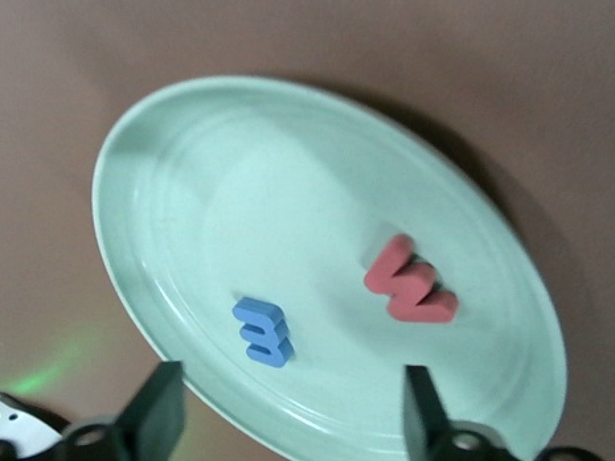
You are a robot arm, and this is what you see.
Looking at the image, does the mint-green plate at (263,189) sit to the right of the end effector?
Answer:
No
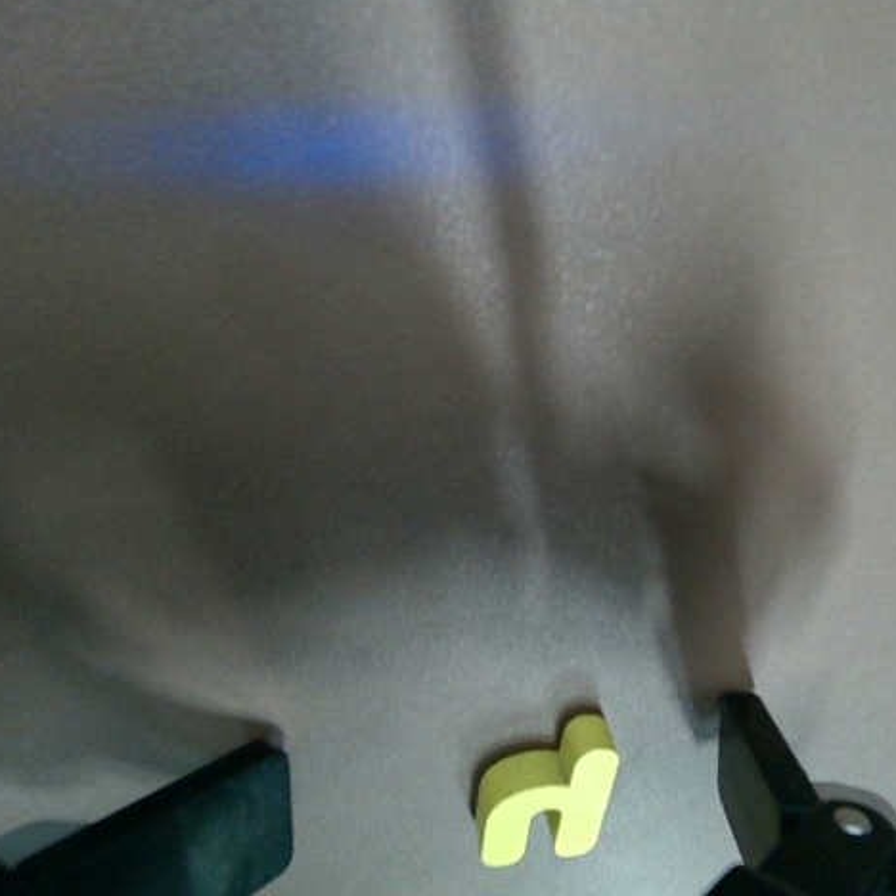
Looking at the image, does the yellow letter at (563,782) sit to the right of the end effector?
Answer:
Yes
